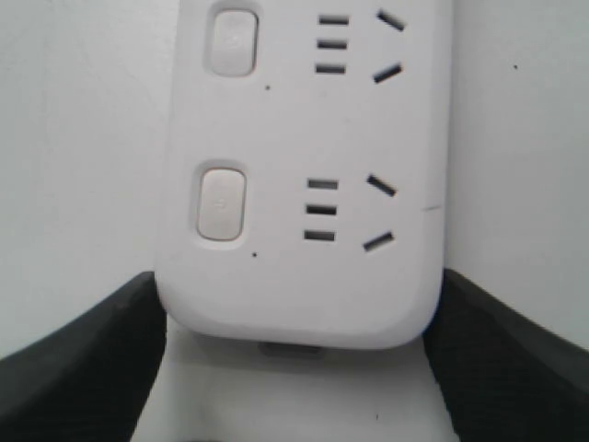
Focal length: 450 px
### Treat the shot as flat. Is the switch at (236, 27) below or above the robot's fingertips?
above

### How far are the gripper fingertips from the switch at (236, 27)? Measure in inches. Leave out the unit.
3.1

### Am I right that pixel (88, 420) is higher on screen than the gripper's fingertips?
no

